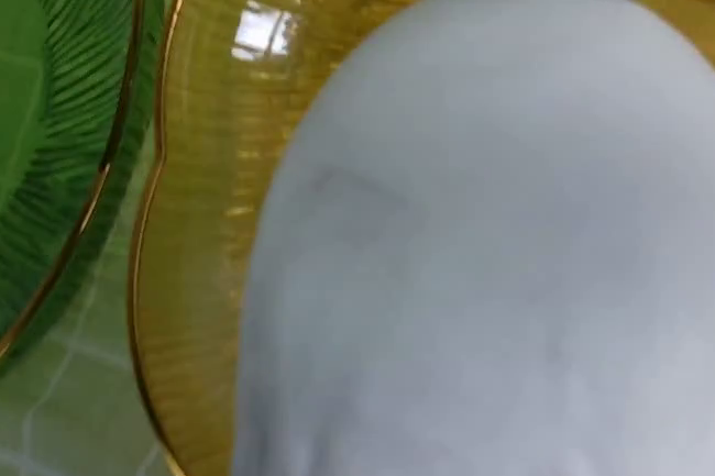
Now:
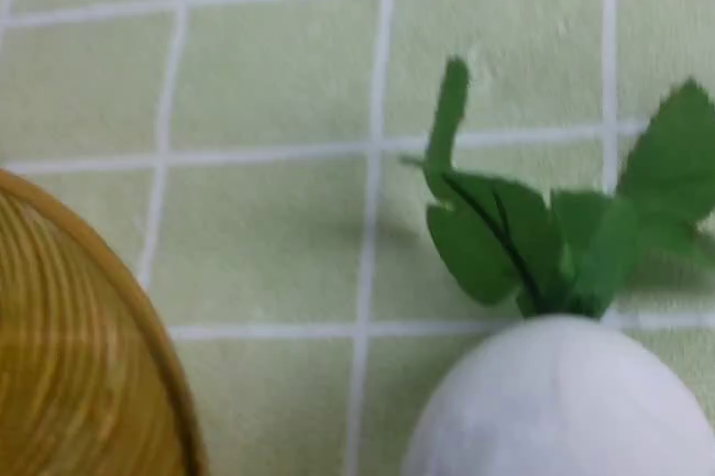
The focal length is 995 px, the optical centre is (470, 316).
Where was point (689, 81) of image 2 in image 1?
out of view
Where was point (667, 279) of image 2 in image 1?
out of view
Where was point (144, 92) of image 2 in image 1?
out of view
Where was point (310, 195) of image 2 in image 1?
out of view
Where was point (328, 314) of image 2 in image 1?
out of view
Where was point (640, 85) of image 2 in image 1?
out of view
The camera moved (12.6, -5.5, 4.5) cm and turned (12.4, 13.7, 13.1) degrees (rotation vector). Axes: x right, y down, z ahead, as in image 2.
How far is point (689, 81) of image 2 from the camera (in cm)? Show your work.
Match in image 1: out of view, so can't triangulate
Depth ~ 20.0 cm
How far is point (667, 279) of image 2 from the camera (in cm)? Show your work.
Match in image 1: out of view, so can't triangulate
Depth ~ 18.9 cm
